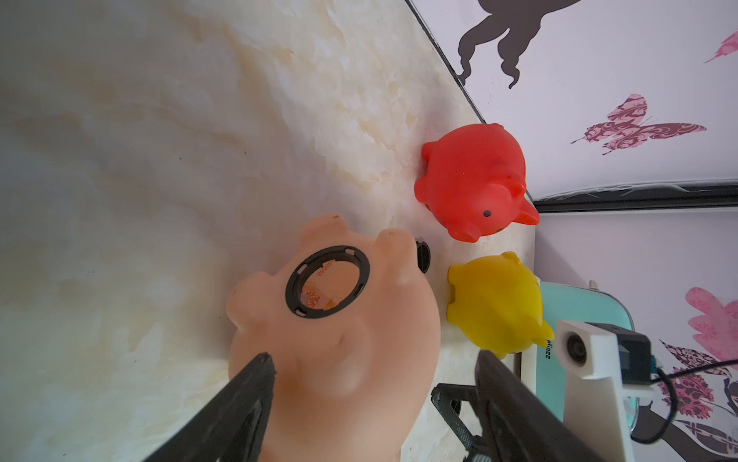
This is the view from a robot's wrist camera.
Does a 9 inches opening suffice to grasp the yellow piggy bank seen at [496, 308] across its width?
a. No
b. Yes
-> b.
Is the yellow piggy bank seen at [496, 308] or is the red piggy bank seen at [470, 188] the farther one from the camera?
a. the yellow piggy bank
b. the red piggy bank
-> a.
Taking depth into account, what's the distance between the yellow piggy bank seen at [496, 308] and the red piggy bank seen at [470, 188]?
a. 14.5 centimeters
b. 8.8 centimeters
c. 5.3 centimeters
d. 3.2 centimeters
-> a.
